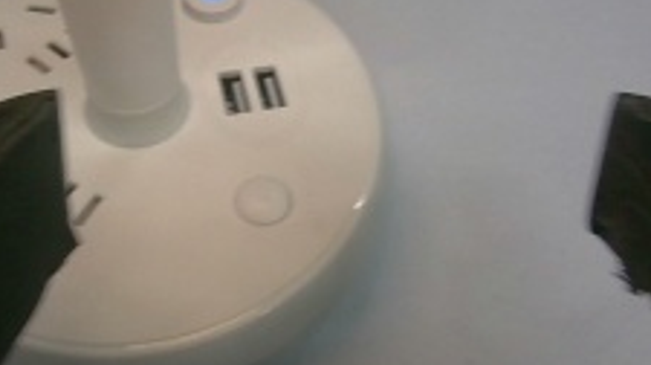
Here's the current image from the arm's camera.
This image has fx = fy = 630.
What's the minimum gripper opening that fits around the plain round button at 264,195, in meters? 0.012 meters
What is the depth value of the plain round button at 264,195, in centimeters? 13.5 centimeters
